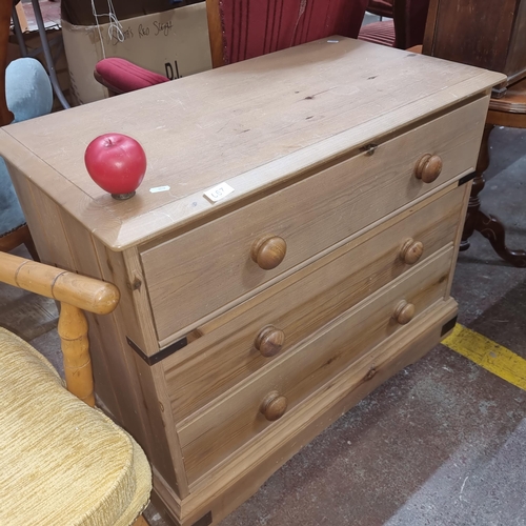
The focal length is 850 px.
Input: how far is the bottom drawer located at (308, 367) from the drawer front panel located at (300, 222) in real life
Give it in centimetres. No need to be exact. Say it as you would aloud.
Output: Thirty-four centimetres
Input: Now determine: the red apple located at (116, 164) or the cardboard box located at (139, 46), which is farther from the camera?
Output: The cardboard box
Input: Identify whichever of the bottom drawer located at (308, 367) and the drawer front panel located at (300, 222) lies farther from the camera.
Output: The bottom drawer
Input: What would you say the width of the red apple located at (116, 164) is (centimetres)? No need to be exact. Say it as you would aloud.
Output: Nine centimetres
